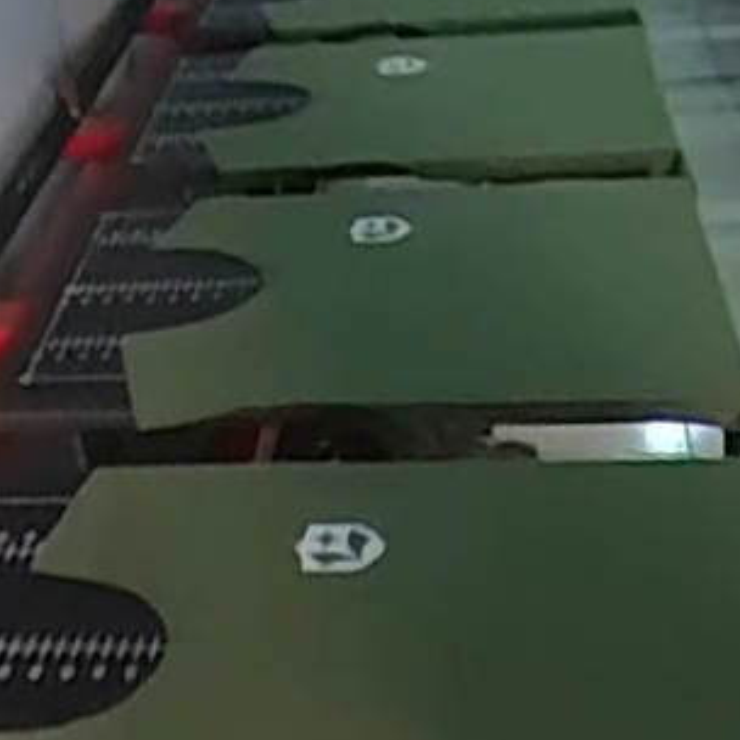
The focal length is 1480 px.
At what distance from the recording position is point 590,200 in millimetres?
1378

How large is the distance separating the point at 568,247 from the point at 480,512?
447 millimetres

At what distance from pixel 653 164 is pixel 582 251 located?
0.131m

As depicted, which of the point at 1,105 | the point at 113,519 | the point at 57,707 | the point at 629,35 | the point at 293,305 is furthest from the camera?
the point at 629,35

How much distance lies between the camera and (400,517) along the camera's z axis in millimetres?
965

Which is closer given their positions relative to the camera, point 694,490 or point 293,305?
point 694,490

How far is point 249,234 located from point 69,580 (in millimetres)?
464

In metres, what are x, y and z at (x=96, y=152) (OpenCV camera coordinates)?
(-0.302, -0.241, 1.628)

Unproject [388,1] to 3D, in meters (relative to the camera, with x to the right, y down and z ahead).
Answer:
(0.024, -0.508, 2.069)

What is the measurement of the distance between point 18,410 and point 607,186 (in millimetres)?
594

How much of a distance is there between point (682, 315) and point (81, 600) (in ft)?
2.184

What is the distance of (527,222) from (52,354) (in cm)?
44.3

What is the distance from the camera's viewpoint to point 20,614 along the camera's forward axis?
3.015 ft

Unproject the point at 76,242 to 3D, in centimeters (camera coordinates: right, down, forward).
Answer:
(-31.2, -13.6, 156.6)

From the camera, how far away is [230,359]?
1.235 meters

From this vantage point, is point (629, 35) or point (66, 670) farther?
point (629, 35)

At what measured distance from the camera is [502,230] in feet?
4.420

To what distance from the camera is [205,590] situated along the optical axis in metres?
0.940

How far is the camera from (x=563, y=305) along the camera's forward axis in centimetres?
135.6

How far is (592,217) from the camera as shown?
53.95 inches

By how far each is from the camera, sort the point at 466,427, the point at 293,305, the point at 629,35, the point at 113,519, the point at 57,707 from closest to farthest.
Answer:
the point at 57,707 < the point at 113,519 < the point at 466,427 < the point at 293,305 < the point at 629,35

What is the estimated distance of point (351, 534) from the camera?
0.962m

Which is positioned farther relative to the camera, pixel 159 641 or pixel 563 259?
pixel 563 259
